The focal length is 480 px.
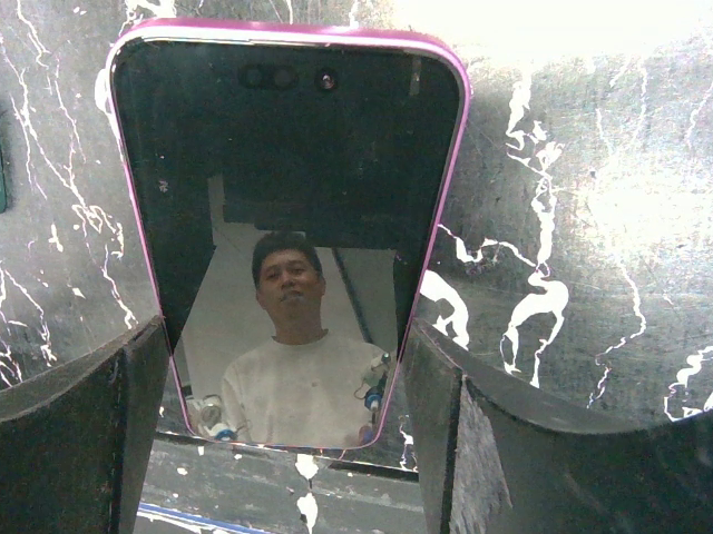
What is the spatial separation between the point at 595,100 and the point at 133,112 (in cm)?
15.6

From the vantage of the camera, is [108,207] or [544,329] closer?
[544,329]

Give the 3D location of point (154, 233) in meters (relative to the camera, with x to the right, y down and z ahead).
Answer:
(-0.048, -0.008, 0.111)

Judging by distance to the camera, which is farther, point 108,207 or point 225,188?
point 108,207

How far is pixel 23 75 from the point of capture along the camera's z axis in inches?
9.25

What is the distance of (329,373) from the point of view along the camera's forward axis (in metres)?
0.14

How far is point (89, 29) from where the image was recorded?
0.22m

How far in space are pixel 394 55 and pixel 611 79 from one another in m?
0.12

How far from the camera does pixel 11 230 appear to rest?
0.901ft

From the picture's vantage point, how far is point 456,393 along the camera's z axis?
9.8cm

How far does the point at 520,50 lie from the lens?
17.8 cm

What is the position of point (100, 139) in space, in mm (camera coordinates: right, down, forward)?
(-131, -65, 236)

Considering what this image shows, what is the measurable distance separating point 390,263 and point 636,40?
0.12 meters

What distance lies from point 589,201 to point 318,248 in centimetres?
12.3

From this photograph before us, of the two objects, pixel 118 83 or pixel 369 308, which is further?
pixel 369 308

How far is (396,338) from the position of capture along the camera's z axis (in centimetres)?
13.6

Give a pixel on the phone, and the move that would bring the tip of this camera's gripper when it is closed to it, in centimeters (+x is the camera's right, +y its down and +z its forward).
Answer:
[284,145], offset (0.7, -4.4, -5.0)

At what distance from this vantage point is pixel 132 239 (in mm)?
253
